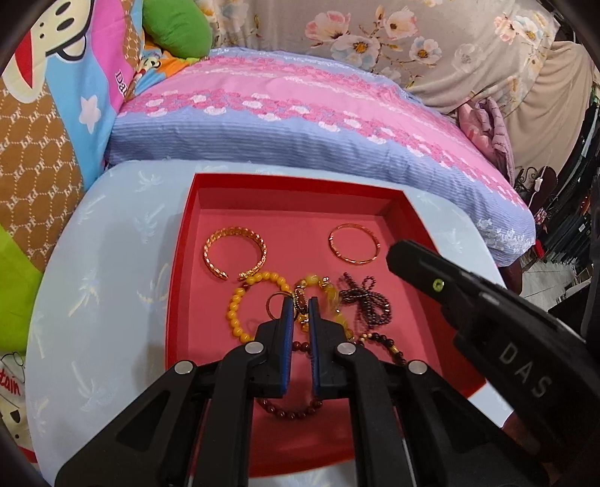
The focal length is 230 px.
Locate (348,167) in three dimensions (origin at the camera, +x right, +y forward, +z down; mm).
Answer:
(82, 366, -127)

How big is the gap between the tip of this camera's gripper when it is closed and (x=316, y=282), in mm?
82

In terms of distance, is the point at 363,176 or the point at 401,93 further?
the point at 401,93

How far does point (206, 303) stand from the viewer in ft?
0.578

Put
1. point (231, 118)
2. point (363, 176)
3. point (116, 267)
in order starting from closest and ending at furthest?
point (116, 267), point (231, 118), point (363, 176)

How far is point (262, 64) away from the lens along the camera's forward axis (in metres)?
0.597

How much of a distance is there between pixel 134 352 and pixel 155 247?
0.343ft

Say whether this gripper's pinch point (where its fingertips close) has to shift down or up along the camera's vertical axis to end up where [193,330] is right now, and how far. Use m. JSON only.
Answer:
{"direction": "down", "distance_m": 0.035}

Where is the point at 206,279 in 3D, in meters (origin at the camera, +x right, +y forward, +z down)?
(-0.082, 0.189, 0.031)

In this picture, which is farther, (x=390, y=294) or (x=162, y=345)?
(x=390, y=294)

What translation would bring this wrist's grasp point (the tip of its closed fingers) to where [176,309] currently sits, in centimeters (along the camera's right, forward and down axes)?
(-8.3, 0.4, 1.0)

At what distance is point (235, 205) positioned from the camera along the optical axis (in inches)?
9.40

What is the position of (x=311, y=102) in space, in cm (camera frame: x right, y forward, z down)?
(2.5, 42.9, -30.3)

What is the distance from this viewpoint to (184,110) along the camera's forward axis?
11.82 inches

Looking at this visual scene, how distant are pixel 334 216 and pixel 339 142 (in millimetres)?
151

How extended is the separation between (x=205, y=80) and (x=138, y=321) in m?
0.527

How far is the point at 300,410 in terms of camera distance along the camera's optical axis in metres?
0.141

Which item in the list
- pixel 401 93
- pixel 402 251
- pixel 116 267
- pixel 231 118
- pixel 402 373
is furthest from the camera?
pixel 401 93

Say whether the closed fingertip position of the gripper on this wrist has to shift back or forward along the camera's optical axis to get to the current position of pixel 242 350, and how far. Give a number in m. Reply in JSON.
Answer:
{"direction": "back", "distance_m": 0.054}

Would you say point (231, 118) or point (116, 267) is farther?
point (231, 118)

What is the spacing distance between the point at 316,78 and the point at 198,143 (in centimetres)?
52.9

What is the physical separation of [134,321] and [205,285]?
74mm

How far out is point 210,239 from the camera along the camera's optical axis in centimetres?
21.0

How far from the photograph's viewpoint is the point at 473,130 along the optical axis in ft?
2.545

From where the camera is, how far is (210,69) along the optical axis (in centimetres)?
48.7

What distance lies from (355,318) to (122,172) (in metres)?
0.353

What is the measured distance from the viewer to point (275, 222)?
24.6 centimetres
